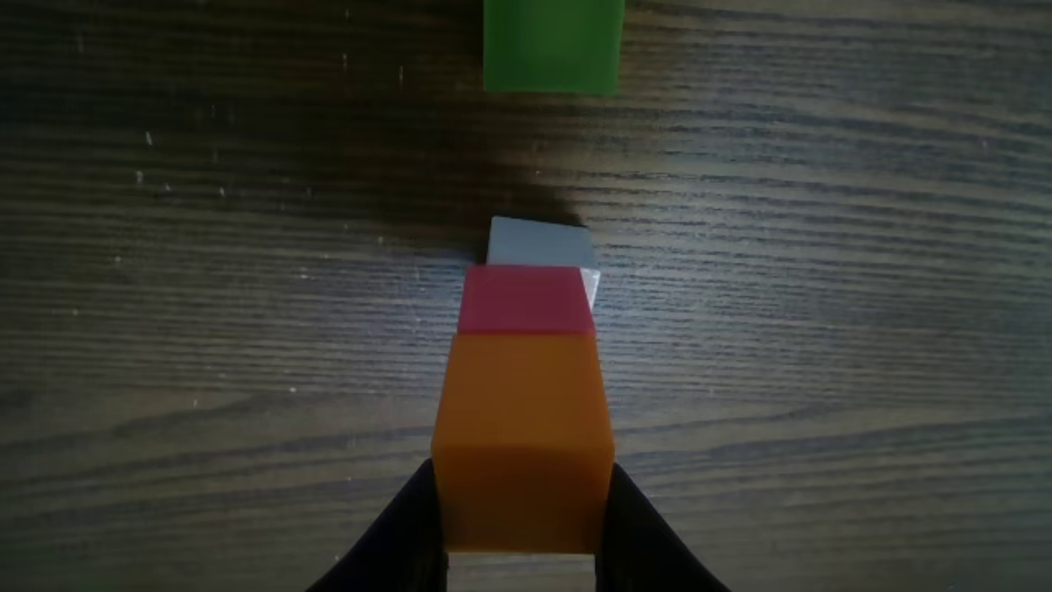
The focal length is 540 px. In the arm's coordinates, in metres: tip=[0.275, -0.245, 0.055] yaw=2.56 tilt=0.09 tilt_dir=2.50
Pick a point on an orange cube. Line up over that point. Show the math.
Orange cube: pixel (523, 436)
Going straight down, the gripper lands at: (515, 494)
Offset right in the image ≈ 0.001 m
Offset up in the image ≈ 0.021 m
Image right, in the arm's axes = (cos(yaw), sin(yaw)) = (cos(2.56), sin(2.56)) = (-0.836, 0.549)
Image up, in the arm's axes = (-sin(yaw), cos(yaw)) = (-0.549, -0.836)
Move = offset right × image right + offset up × image up = 0.001 × (-0.836, 0.549) + 0.021 × (-0.549, -0.836) = (-0.012, -0.017) m
New position = tip + move = (0.275, -0.245) + (-0.012, -0.017) = (0.263, -0.262) m
Length of the move = √((-0.012)² + (-0.017)²) = 0.021 m
Lined up before the move (within 0.02 m)? 0.021 ≥ 0.02, so no
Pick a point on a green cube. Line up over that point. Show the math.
Green cube: pixel (553, 38)
Going straight down, the gripper lands at: (515, 494)
Offset right in the image ≈ 0.008 m
Offset up in the image ≈ 0.073 m
Image right, in the arm's axes = (cos(yaw), sin(yaw)) = (cos(2.56), sin(2.56)) = (-0.836, 0.549)
Image up, in the arm's axes = (-sin(yaw), cos(yaw)) = (-0.549, -0.836)
Move = offset right × image right + offset up × image up = 0.008 × (-0.836, 0.549) + 0.073 × (-0.549, -0.836) = (-0.047, -0.057) m
New position = tip + move = (0.275, -0.245) + (-0.047, -0.057) = (0.228, -0.302) m
Length of the move = √((-0.047)² + (-0.057)²) = 0.074 m
Lined up before the move (within 0.02 m)? 0.074 ≥ 0.02, so no
